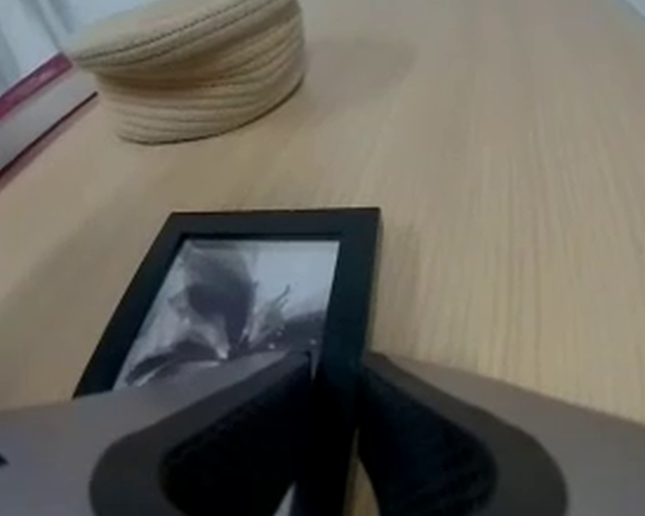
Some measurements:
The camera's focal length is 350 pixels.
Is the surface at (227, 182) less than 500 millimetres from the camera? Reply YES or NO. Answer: YES
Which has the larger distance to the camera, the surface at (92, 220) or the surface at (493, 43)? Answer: the surface at (493, 43)
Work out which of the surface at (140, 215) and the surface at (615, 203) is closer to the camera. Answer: the surface at (615, 203)
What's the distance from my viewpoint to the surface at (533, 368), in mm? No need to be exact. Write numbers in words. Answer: one hundred eighteen millimetres
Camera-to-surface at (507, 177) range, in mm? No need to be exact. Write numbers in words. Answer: one hundred seventy-two millimetres
